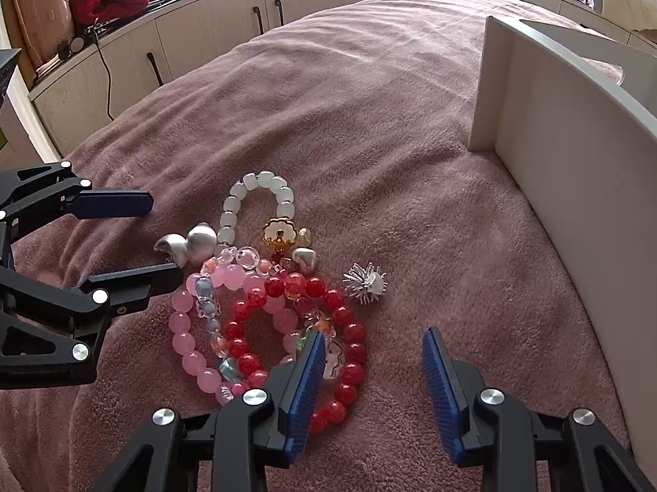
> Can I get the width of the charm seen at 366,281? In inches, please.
About 0.7 in.
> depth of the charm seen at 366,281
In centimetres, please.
About 14.2 cm.
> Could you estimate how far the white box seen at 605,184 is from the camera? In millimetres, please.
About 101 mm.
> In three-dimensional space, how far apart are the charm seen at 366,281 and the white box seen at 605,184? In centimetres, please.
About 11.4 cm.
